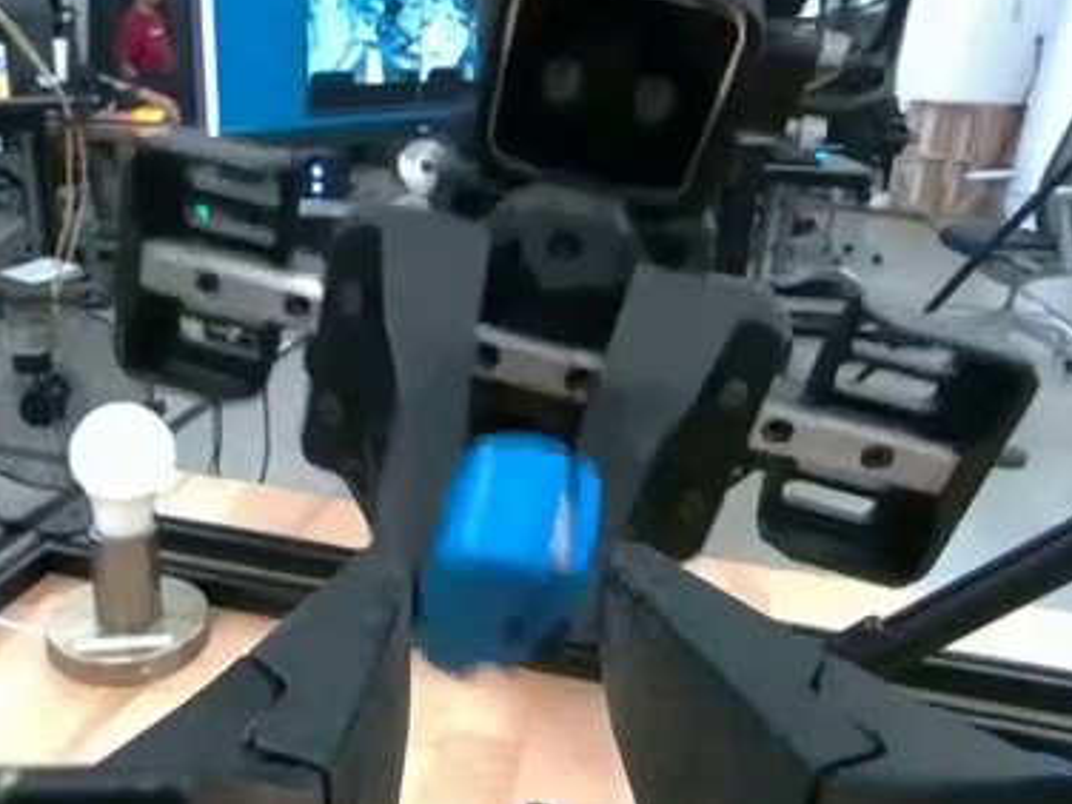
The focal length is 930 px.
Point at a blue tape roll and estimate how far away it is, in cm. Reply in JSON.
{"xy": [514, 545], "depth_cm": 11.0}
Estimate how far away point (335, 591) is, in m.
0.090
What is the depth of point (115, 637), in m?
0.549
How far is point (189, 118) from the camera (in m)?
0.843
